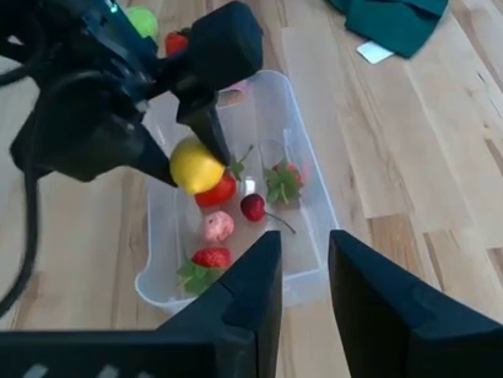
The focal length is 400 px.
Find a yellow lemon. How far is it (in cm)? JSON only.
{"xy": [195, 166], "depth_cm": 29.8}
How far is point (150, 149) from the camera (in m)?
0.297
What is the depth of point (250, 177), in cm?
39.9
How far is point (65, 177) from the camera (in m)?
0.419
